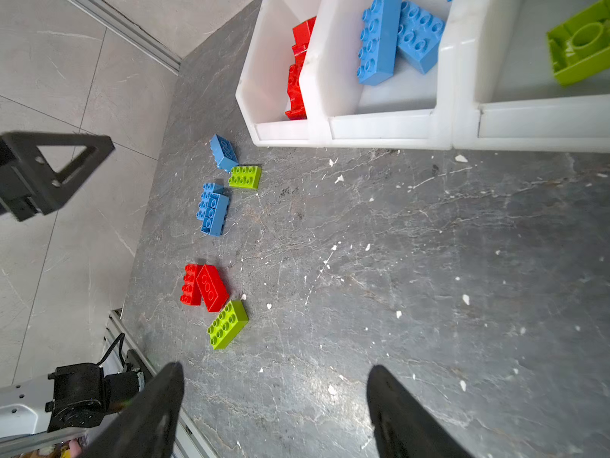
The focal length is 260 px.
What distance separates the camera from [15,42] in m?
0.500

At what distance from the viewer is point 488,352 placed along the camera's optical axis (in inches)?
7.59

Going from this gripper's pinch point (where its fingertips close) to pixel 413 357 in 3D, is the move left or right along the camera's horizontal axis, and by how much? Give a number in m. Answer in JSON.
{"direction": "right", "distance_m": 0.098}

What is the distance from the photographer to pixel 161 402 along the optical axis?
7.0cm

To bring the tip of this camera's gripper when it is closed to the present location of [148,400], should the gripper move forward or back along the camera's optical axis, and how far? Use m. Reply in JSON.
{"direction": "back", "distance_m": 0.026}

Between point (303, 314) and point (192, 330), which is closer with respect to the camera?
point (303, 314)

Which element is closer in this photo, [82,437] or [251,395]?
[251,395]

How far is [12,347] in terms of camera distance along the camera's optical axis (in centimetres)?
53.8

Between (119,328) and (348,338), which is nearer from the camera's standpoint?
(348,338)

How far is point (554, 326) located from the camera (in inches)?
6.99

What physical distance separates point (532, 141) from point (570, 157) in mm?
37

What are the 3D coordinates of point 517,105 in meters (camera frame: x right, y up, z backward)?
(0.128, 0.070, -0.172)

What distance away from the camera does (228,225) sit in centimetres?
40.9

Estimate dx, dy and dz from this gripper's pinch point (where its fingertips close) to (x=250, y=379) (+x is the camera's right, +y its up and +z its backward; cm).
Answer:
(-5.8, -12.7, -22.4)

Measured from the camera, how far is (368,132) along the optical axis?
0.784 feet

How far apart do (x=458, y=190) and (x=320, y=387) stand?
212mm

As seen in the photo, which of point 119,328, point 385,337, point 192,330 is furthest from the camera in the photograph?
point 119,328

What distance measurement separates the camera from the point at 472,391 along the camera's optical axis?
19.3cm

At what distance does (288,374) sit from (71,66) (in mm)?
833

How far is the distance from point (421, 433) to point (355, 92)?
0.945ft

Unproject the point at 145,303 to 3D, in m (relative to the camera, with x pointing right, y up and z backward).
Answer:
(-0.369, -0.162, -0.550)

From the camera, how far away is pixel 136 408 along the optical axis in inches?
2.54

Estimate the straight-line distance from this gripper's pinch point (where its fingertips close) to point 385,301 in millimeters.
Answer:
168

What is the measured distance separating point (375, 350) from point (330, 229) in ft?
0.391

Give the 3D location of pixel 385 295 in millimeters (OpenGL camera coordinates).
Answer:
(71, -56, -241)

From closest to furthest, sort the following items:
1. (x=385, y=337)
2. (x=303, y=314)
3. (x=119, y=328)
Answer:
(x=385, y=337), (x=303, y=314), (x=119, y=328)

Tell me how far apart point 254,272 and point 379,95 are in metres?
0.249
